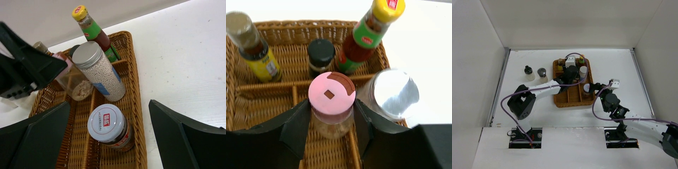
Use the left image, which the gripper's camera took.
- Is it a move to the right to line the TCP up with the silver-lidded jar at pixel x=100, y=70? (Y/N)
- N
- Estimate the distance between the fingertips and the white-lidded jar at pixel x=107, y=125. Use centimeters. Round it. Reply in plain English.
- It's 8 cm.
